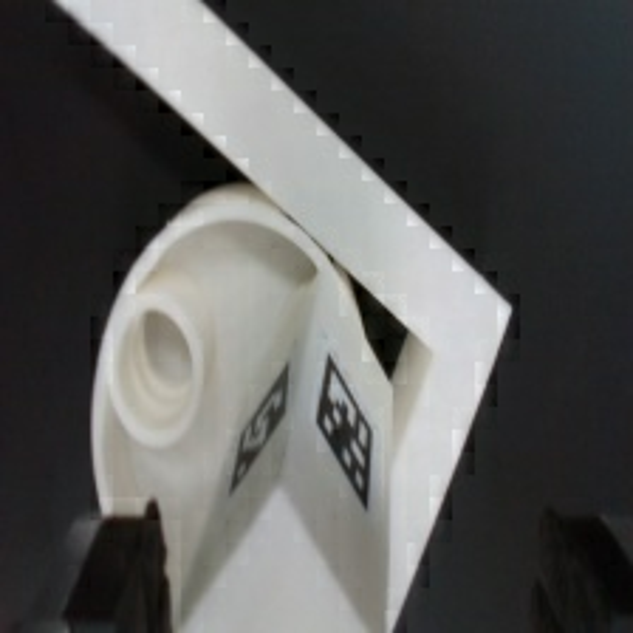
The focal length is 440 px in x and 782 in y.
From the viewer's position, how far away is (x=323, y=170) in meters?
0.15

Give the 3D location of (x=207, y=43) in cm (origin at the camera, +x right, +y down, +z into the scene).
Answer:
(-3.6, -4.7, 14.1)

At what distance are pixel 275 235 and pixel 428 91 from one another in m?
0.07

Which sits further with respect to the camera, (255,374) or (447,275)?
(255,374)

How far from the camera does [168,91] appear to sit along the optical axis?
14.3 centimetres

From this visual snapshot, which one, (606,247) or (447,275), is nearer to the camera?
(447,275)

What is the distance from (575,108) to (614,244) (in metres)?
0.04

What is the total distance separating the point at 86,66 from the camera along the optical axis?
0.17 meters

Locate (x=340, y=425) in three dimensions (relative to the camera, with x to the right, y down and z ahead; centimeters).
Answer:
(0.5, 1.8, 12.3)

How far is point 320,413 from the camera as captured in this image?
0.385 feet

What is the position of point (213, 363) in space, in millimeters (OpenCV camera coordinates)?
(-43, 12, 178)

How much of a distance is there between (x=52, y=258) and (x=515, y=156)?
0.19m

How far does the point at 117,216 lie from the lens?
177 millimetres

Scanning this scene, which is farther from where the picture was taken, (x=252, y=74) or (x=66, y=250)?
(x=66, y=250)

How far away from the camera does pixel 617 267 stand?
0.19m

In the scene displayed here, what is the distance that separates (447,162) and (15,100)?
16.7 centimetres

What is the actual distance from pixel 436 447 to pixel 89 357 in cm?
14.1

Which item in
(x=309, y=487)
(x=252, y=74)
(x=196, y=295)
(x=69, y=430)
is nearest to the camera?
(x=309, y=487)

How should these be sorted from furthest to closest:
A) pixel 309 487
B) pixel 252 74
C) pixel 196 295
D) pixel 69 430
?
pixel 69 430 → pixel 196 295 → pixel 252 74 → pixel 309 487

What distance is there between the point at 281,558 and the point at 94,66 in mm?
133

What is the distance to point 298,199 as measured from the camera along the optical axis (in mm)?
149

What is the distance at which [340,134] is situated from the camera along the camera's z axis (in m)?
0.18

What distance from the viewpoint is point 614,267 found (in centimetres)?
18.7
